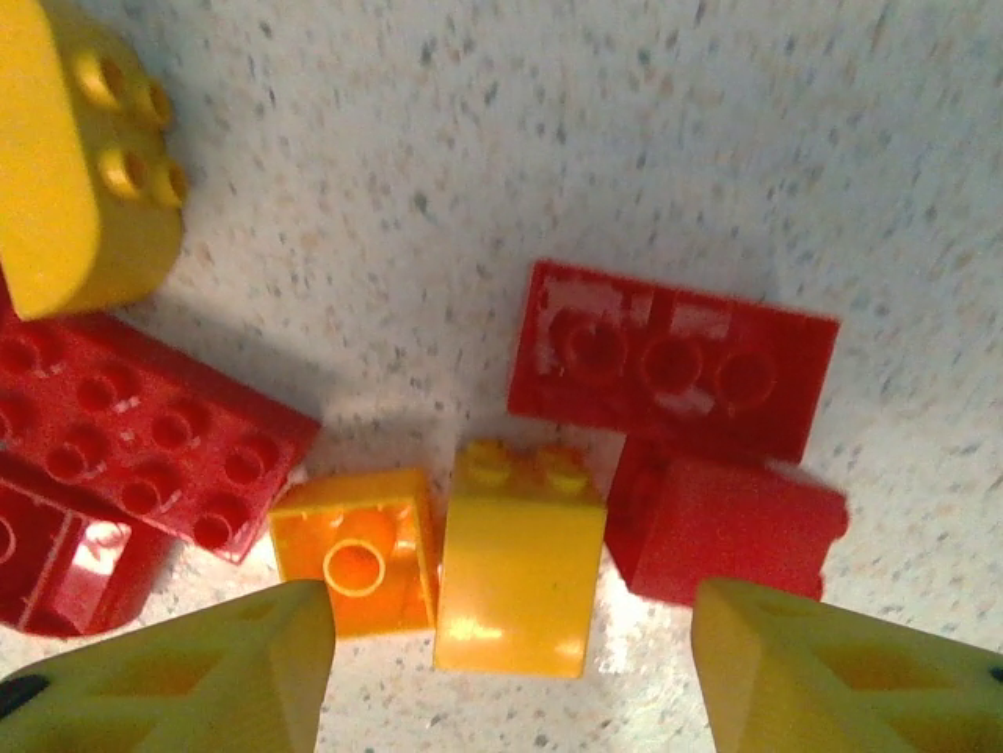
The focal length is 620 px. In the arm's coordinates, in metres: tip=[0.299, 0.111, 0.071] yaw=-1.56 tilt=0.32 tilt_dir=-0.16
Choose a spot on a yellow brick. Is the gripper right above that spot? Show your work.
Yellow brick: pixel (517, 573)
Spot straight below the gripper: (504, 537)
Error right in the picture ≈ 0.003 m
Error up in the picture ≈ -0.007 m
Picture right, in the arm's axes = (cos(yaw), sin(yaw)) = (cos(-1.56), sin(-1.56)) = (0.011, -1.000)
Picture up, in the arm's axes = (-sin(yaw), cos(yaw)) = (1.000, 0.011)
Move = error right * picture right + error up * picture up = 0.003 * (0.011, -1.000) + (-0.007) * (1.000, 0.011) = (-0.007, -0.003) m
New position = tip + move = (0.299, 0.111) + (-0.007, -0.003) = (0.292, 0.108) m
Distance to move = sqrt((-0.007)^2 + (-0.003)^2) = 0.008 m
Lined up (within 0.02 m)? 0.008 < 0.02, so yes
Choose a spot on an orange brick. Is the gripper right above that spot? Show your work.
Orange brick: pixel (358, 549)
Spot straight below the gripper: (504, 537)
Error right in the picture ≈ -0.032 m
Error up in the picture ≈ -0.008 m
Picture right, in the arm's axes = (cos(yaw), sin(yaw)) = (cos(-1.56), sin(-1.56)) = (0.011, -1.000)
Picture up, in the arm's axes = (-sin(yaw), cos(yaw)) = (1.000, 0.011)
Move = error right * picture right + error up * picture up = -0.032 * (0.011, -1.000) + (-0.008) * (1.000, 0.011) = (-0.008, 0.032) m
New position = tip + move = (0.299, 0.111) + (-0.008, 0.032) = (0.291, 0.143) m
Distance to move = sqrt((-0.008)^2 + 0.032^2) = 0.033 m
Lined up (within 0.02 m)? 0.033 >= 0.02, so no
